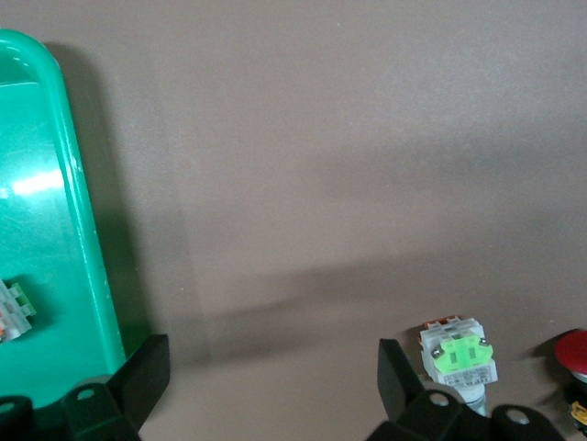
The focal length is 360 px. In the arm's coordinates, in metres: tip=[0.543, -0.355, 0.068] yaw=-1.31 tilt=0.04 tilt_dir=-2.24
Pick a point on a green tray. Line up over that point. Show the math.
Green tray: at (49, 247)
Going straight down, the gripper lands at: (278, 304)
Error right in the image ≈ -0.146 m
Error up in the image ≈ 0.042 m
Image right, in the arm's axes = (cos(yaw), sin(yaw)) = (cos(-1.31), sin(-1.31)) = (0.258, -0.966)
Image up, in the arm's axes = (-sin(yaw), cos(yaw)) = (0.966, 0.258)
Move = error right × image right + error up × image up = -0.146 × (0.258, -0.966) + 0.042 × (0.966, 0.258) = (0.003, 0.152) m
Target = tip + move = (0.543, -0.355) + (0.003, 0.152) = (0.546, -0.203) m
Length of the move = √(0.003² + 0.152²) = 0.152 m
Lined up before moving (within 0.02 m)? 0.152 ≥ 0.02, so no
